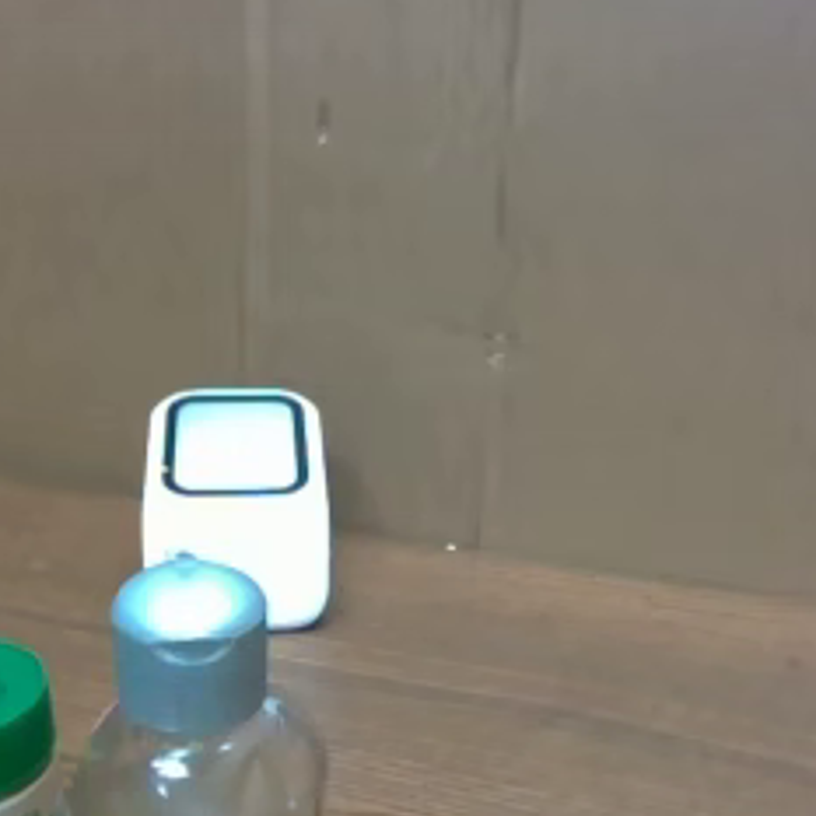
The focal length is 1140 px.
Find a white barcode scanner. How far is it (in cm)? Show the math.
Position in the image: (232, 457)
Edge pixels: (145, 509), (327, 509)
Size in the image = 327 - 145 = 182 px
Actual size ~ 8.8 cm
Depth = focal length * actual size / size in the image = 1140 * 8.8 / 182 = 55.1 cm
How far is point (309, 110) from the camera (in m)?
0.601
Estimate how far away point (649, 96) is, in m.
0.532
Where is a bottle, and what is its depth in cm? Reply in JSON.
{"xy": [194, 793], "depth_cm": 22.8}
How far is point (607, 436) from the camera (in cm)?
60.1
